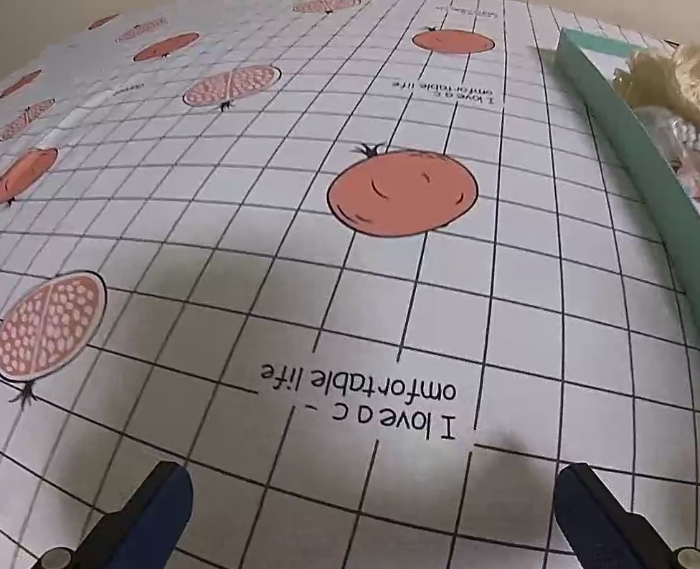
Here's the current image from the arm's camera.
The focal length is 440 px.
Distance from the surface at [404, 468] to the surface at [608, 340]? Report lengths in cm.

9.3 centimeters.

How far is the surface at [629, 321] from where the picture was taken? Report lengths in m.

0.151 meters.

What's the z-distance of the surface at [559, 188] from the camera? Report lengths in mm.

202 millimeters.

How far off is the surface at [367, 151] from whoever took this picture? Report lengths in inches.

8.9 inches.

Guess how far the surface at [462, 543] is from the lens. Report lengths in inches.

4.3 inches.

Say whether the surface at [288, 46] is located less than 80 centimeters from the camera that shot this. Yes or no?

Yes.

